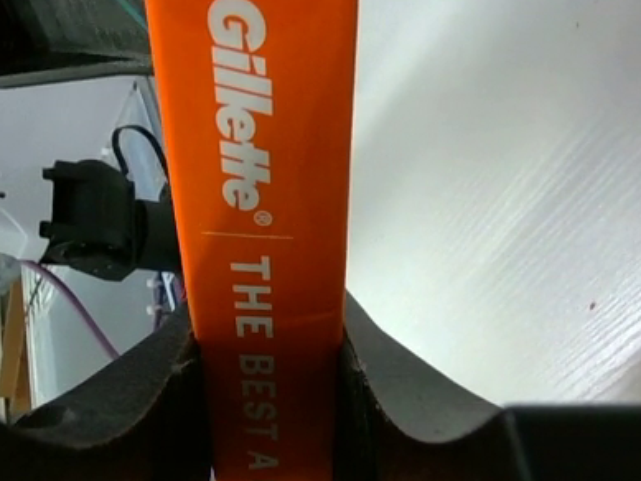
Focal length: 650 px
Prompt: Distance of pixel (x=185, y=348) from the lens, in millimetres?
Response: 100

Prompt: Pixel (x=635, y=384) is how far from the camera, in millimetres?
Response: 277

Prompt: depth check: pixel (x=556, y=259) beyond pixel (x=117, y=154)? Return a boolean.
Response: False

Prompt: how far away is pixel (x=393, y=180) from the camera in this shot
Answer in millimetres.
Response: 405

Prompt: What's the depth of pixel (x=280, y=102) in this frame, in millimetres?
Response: 77

